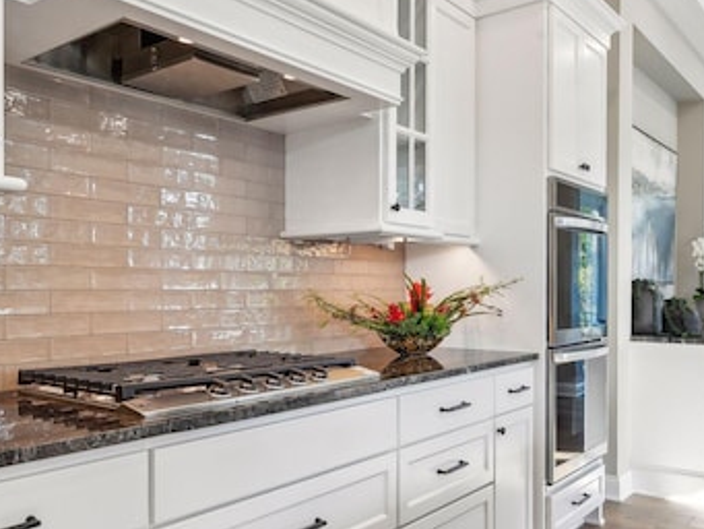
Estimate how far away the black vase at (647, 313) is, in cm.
462.1
